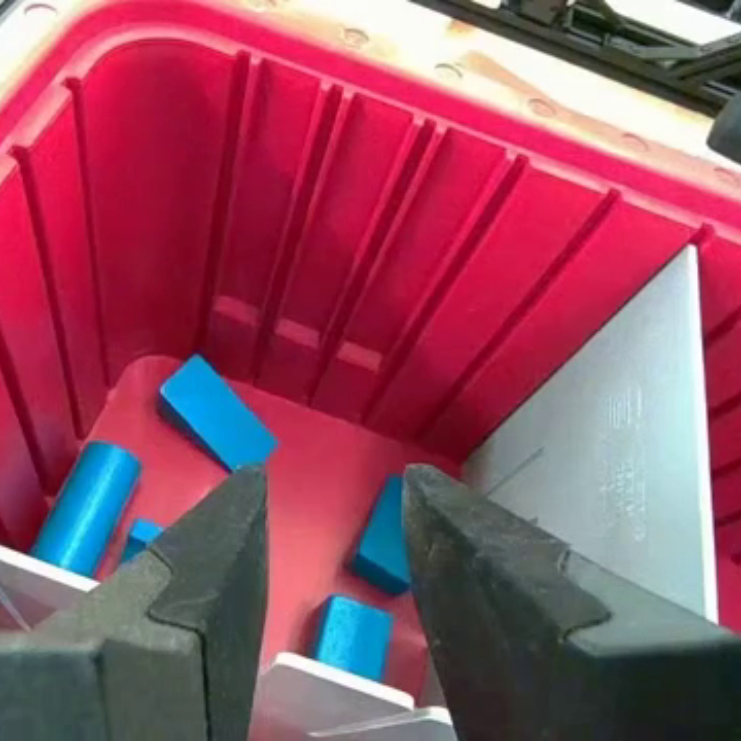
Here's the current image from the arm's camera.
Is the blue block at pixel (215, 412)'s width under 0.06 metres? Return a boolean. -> true
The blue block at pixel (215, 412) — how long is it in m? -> It's 0.067 metres long.
